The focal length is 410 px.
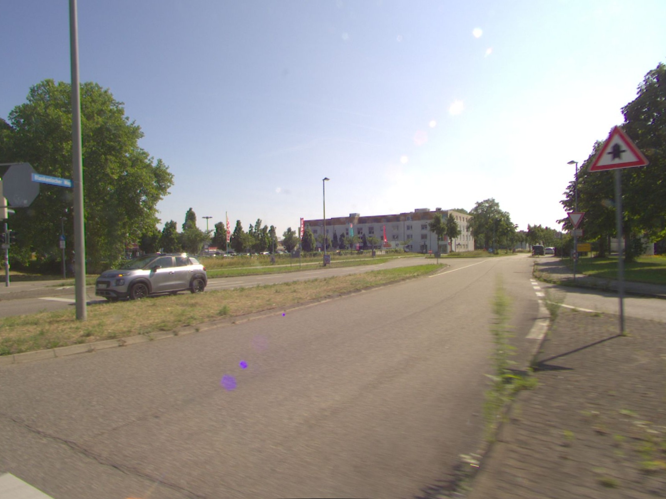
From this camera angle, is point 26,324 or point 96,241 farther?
point 96,241

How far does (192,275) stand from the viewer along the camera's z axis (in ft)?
52.1

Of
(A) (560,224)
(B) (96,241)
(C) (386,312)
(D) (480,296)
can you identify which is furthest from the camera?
(A) (560,224)

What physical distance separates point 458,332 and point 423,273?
57.8 ft

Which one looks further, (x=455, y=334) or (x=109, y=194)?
(x=109, y=194)

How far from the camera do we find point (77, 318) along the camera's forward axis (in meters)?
8.68

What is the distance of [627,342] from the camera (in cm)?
673

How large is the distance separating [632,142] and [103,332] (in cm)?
988

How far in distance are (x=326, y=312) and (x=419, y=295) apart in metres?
4.97

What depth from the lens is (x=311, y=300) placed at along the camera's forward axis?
12.6 metres

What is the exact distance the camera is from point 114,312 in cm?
990

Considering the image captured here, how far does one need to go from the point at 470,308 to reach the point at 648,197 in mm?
18455

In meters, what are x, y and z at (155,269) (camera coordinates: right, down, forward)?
(-6.36, 0.70, 14.45)

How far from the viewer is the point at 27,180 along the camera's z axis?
27.8 ft

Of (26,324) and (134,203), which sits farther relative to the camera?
(134,203)

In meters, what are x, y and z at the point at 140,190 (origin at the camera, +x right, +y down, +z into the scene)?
(-16.72, -4.92, 35.01)

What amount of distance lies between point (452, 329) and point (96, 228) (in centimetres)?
3592

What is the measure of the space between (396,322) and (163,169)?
33.8 meters

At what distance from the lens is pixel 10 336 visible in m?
6.90

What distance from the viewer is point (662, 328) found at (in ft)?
26.3

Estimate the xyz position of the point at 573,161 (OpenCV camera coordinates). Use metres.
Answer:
(20.27, -7.15, 35.19)

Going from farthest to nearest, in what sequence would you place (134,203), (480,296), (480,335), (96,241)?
(96,241), (134,203), (480,296), (480,335)

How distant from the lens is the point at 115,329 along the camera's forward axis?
778 cm
